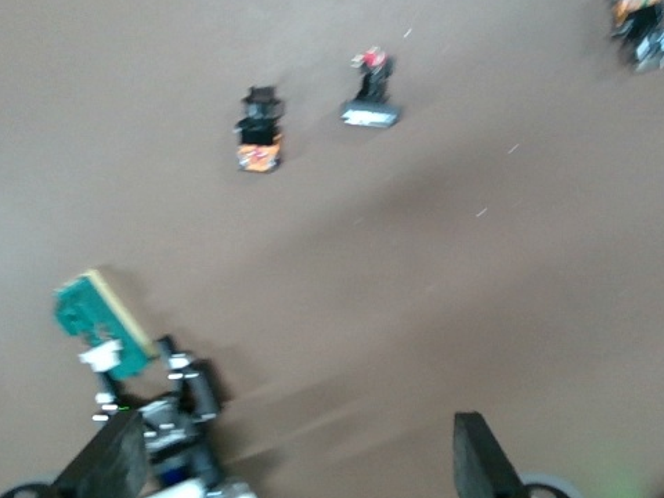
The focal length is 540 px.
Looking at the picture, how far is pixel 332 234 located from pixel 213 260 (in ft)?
0.428

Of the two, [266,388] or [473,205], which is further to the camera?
[266,388]

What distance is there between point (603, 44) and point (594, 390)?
359 millimetres

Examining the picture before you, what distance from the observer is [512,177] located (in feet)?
1.677

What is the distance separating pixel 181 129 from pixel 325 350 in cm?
28.0

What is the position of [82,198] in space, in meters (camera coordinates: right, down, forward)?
(-0.260, -0.053, 0.552)

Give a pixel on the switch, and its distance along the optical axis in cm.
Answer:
(104,325), 56.7 cm

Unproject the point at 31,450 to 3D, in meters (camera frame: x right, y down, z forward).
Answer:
(-0.385, 0.257, 0.683)

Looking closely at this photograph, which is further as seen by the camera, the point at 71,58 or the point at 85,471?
the point at 71,58

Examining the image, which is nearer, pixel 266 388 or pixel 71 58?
pixel 71 58

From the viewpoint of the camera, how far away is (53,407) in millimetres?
654

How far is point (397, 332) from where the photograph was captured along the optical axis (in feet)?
1.904

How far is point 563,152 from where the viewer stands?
49.9 cm

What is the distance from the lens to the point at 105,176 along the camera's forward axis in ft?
1.777

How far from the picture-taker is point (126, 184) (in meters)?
0.543

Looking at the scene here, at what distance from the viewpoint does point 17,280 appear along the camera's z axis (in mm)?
593

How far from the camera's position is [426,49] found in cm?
47.6

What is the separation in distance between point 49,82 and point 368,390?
1.521 feet
